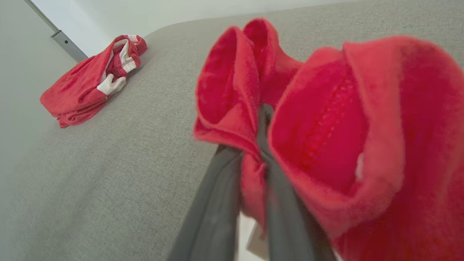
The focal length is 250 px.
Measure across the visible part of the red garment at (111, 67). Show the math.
Physical span: about 19.9 cm
Edges: (52, 116), (145, 41)
Span in the image = sqrt((145 - 52)^2 + (116 - 41)^2) = 119 px
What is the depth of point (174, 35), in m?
0.481
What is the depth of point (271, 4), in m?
0.563
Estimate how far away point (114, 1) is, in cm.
82.9
